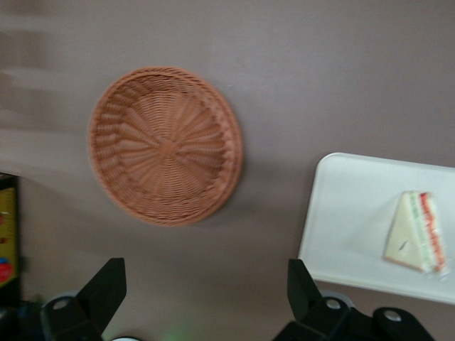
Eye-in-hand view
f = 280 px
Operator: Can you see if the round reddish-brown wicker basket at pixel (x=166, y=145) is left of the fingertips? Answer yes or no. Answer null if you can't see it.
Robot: Yes
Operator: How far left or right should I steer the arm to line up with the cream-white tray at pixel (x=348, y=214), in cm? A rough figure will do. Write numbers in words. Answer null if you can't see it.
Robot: Twenty-five centimetres to the right
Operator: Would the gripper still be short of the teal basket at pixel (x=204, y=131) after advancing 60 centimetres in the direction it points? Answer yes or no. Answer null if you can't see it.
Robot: null
